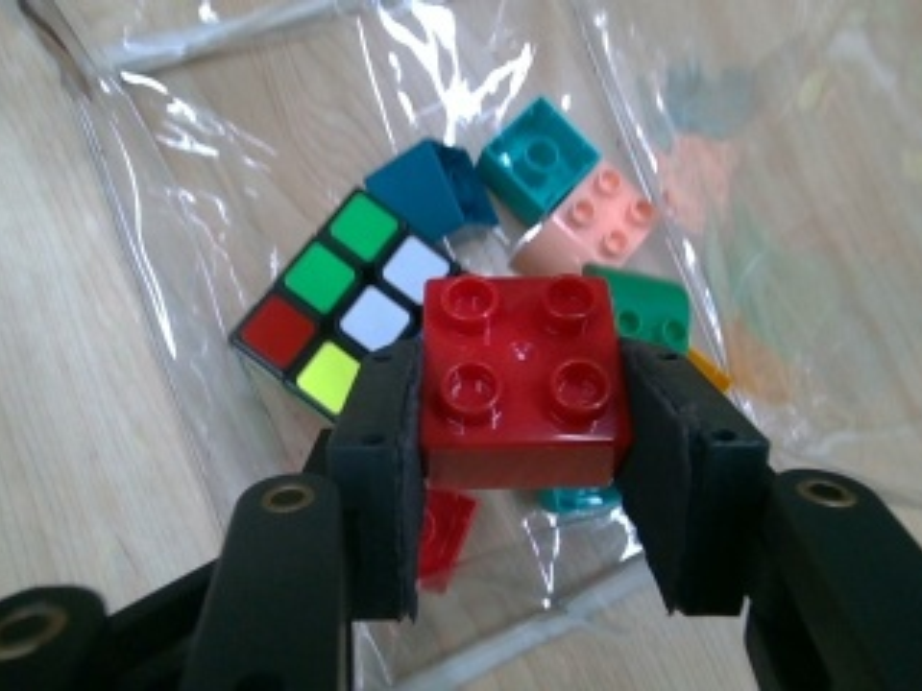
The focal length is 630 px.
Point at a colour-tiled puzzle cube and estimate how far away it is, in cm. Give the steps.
Position in the image: (341, 295)
Edges: (283, 380), (409, 233)
Span in the image = sqrt((409 - 283)^2 + (380 - 233)^2) = 194 px
Real span: about 5.2 cm
Distance from the camera = focal length * real span / span in the image = 630 * 5.2 / 194 = 16.9 cm
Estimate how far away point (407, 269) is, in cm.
17.3
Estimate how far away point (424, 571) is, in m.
0.200
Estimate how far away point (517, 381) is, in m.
0.096
